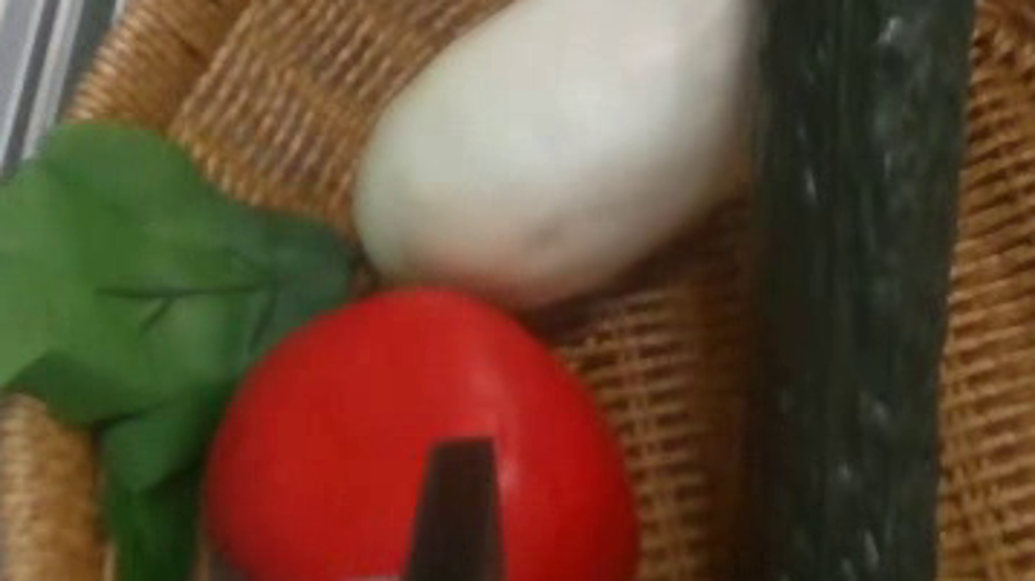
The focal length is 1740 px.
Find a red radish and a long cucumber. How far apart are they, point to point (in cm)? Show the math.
Red radish: pixel (388, 458), depth ≈ 30.4 cm
Long cucumber: pixel (868, 70), depth ≈ 29.7 cm
Offset across the image ≈ 10.6 cm
Depth offset = 30.4 - 29.7 = 0.7 cm
Total distance = √(offset across the image² + depth offset²) = √(10.6² + 0.7²) = 10.6 cm
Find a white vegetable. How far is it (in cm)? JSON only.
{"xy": [570, 125], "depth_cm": 33.0}
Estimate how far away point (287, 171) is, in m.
0.39
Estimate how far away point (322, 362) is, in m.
0.31
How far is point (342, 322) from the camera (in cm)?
32.1
